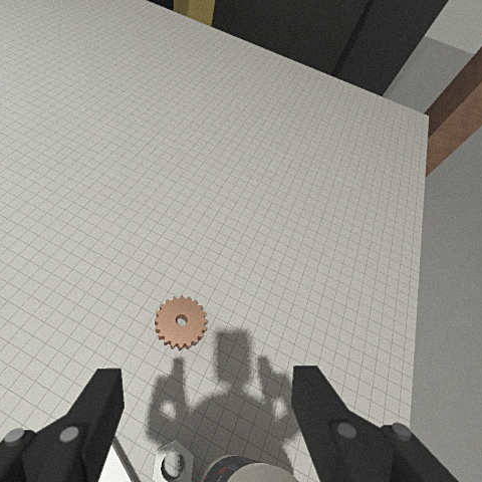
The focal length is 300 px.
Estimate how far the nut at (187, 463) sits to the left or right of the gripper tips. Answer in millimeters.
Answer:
Left: 16 millimeters.
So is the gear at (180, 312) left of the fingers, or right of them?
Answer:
Left.
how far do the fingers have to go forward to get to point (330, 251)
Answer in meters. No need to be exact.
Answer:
0.30 meters.
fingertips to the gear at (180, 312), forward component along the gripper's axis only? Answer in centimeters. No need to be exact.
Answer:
20 centimeters.
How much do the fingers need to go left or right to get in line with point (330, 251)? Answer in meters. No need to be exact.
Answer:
Right: 0.18 meters.
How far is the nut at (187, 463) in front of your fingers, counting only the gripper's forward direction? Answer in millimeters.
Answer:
102 millimeters.
